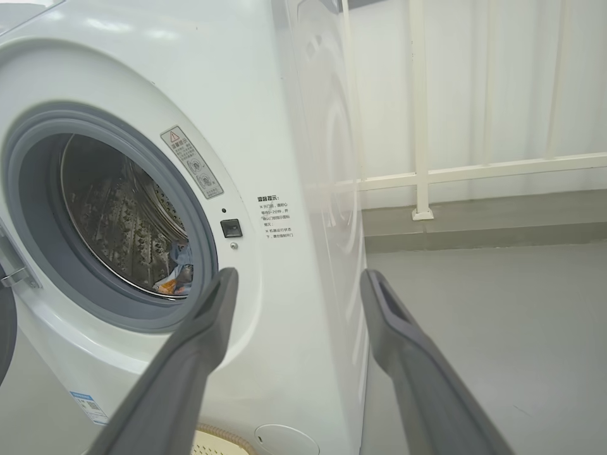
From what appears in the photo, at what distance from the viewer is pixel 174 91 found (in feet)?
0.879

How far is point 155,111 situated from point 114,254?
1.371 ft

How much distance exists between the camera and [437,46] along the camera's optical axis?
90.8cm

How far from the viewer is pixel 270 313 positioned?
356 millimetres

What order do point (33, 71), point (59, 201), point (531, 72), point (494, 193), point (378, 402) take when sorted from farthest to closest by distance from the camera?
point (494, 193) → point (531, 72) → point (378, 402) → point (59, 201) → point (33, 71)

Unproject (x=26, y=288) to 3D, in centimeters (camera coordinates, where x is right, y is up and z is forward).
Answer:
(-45.3, -10.0, 47.4)

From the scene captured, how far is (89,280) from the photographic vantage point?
1.592ft

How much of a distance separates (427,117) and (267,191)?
0.851 m

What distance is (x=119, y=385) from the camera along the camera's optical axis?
1.690 ft

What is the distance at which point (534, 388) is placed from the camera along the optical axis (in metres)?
0.561

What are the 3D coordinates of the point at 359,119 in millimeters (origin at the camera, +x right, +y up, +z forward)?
(184, 359, 1027)

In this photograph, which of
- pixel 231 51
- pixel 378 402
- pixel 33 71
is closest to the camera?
pixel 231 51

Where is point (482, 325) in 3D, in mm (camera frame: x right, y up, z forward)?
(408, -224, 717)

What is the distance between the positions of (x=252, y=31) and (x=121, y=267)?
51.2 centimetres

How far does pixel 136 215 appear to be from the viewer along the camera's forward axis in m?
0.703

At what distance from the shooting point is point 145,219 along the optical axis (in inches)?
28.09

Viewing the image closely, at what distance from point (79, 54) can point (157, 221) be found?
479 millimetres

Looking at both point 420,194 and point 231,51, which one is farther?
point 420,194

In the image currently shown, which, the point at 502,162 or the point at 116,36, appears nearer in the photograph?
the point at 116,36

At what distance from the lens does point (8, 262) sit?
0.444 metres

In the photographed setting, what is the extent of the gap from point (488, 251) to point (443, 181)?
0.256m

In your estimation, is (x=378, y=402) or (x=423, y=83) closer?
(x=378, y=402)

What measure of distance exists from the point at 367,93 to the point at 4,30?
35.66 inches
